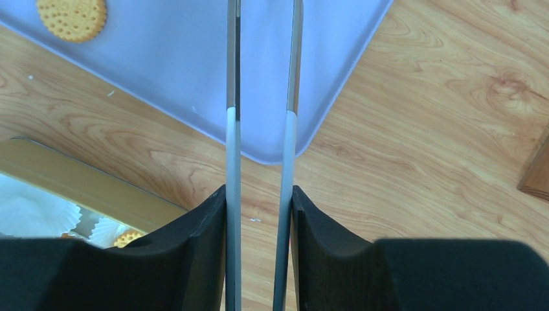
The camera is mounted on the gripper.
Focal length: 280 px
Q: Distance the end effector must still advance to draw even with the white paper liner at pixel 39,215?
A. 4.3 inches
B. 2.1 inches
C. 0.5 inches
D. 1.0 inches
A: D.
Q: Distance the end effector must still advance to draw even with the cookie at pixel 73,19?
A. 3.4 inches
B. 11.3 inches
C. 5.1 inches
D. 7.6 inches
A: C.
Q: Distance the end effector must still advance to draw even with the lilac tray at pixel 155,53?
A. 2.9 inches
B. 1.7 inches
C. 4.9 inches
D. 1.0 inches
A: C.
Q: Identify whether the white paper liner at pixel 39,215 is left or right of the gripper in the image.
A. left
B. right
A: A.
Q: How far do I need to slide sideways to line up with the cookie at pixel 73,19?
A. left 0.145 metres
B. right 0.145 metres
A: A.
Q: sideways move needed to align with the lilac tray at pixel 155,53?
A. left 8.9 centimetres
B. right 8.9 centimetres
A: A.
